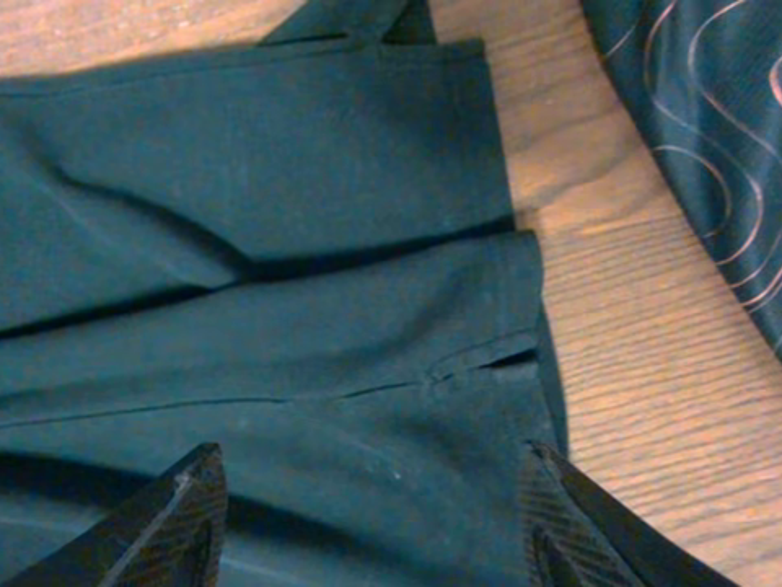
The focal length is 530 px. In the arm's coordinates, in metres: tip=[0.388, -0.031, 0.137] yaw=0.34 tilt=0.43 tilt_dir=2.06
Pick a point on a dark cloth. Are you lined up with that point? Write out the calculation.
Dark cloth: pixel (756, 80)
Spot straight below the gripper: (393, 364)
Gap right in the picture: about 0.133 m
Gap up in the picture: about 0.112 m
Picture right, in the arm's axes = (cos(yaw), sin(yaw)) = (cos(0.34), sin(0.34)) = (0.943, 0.333)
Picture up, in the arm's axes = (-sin(yaw), cos(yaw)) = (-0.333, 0.943)
Move = gap right * picture right + gap up * picture up = 0.133 * (0.943, 0.333) + 0.112 * (-0.333, 0.943) = (0.088, 0.150) m
Goal = tip + move = (0.388, -0.031) + (0.088, 0.150) = (0.476, 0.119) m
Distance to move = sqrt(0.088^2 + 0.150^2) = 0.174 m
Lined up (within 0.02 m)? 0.174 >= 0.02, so no
